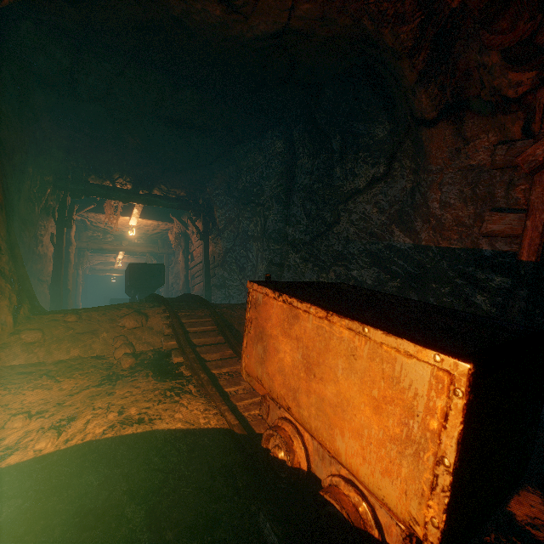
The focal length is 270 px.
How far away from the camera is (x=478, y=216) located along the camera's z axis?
10.9ft

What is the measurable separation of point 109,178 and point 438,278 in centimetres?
943

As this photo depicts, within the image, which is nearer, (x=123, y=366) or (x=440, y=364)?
(x=440, y=364)

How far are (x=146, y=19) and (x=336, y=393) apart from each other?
5016 millimetres

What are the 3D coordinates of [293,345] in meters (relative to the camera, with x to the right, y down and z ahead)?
(0.13, 0.43, 1.58)

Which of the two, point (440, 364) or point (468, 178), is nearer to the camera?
point (440, 364)

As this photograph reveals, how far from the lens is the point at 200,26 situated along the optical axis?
3.64 meters

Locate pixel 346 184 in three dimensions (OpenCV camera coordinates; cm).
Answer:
(138, -161, 503)

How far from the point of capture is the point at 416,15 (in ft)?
9.11

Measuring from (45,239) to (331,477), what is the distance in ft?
32.8

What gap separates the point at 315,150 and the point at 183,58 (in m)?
2.80

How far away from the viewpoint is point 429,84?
321cm

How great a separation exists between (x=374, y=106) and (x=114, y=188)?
26.8ft

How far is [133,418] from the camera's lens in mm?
2393

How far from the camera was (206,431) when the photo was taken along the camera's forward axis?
2.37 m

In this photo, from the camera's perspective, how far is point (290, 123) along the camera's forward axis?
6.22 metres

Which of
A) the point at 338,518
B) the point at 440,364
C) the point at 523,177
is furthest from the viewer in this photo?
the point at 523,177

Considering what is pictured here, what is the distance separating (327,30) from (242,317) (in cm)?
439

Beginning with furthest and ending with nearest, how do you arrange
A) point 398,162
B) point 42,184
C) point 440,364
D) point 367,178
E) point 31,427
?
point 42,184, point 367,178, point 398,162, point 31,427, point 440,364

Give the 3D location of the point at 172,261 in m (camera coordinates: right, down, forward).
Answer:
(-6.00, -0.64, 16.47)

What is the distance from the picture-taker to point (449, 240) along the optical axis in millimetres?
3596

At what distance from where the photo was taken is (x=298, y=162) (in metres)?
6.46

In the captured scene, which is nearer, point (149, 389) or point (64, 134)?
point (149, 389)
